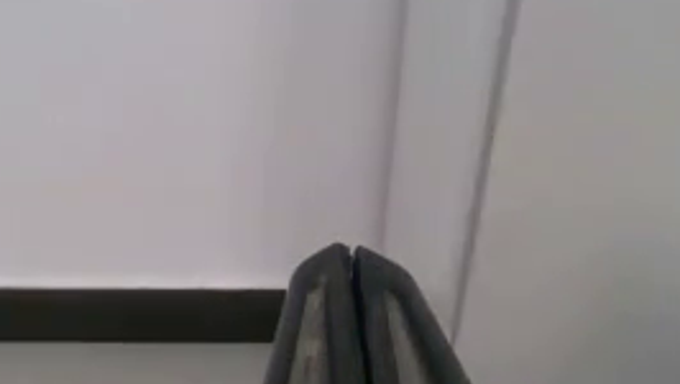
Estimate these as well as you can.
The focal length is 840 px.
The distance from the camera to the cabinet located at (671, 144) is 38.8 centimetres.
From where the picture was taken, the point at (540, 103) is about 36.9 centimetres away.
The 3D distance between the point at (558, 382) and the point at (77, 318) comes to 36.3 centimetres.
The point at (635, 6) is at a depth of 35.5 centimetres.
